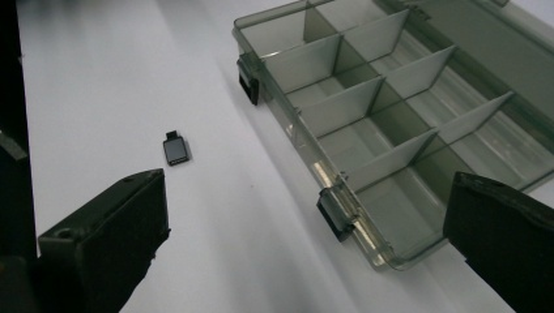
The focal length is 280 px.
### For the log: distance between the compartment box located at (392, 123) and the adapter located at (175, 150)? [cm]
Around 15 cm

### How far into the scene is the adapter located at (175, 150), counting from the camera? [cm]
Around 19 cm

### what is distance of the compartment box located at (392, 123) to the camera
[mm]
Around 190 mm

